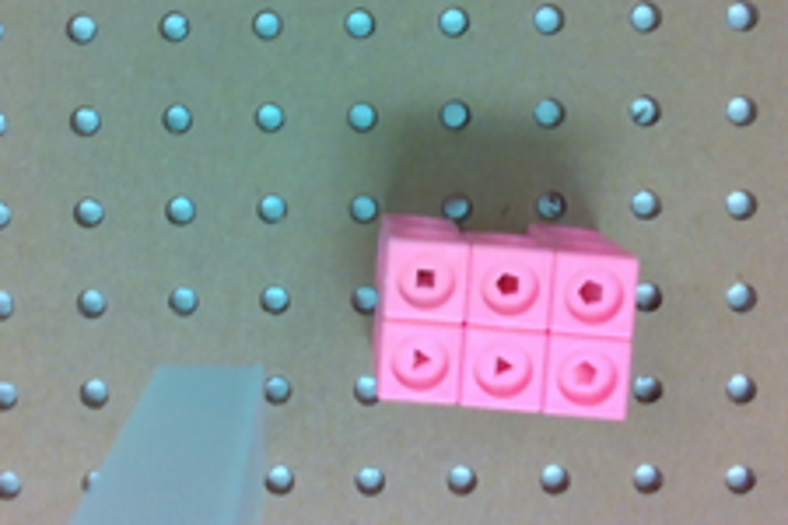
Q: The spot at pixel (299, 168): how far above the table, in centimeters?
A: It's 0.0 cm up.
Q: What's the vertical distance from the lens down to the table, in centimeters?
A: The camera is at 29.0 cm.
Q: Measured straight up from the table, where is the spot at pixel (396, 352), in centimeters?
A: Its height is 3.8 cm.
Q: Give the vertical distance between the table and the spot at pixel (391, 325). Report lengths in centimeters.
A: Its height is 4.0 cm.
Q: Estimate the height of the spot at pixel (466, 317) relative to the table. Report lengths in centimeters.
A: It's 4.0 cm up.
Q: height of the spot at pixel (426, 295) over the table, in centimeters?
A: Its height is 3.8 cm.
